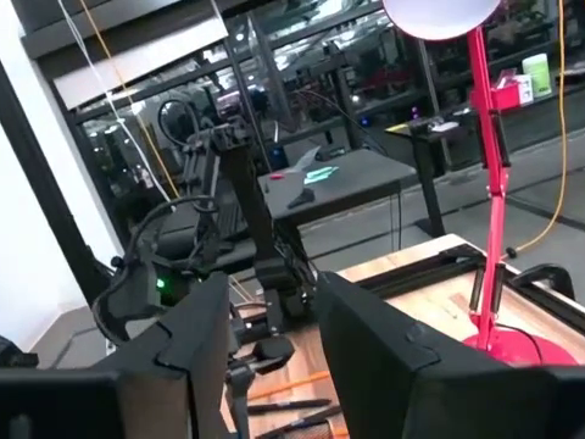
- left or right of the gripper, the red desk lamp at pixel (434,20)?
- Right.
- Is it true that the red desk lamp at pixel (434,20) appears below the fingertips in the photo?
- Nope.
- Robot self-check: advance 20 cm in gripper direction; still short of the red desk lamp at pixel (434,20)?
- Yep.
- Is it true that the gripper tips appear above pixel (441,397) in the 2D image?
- Yep.
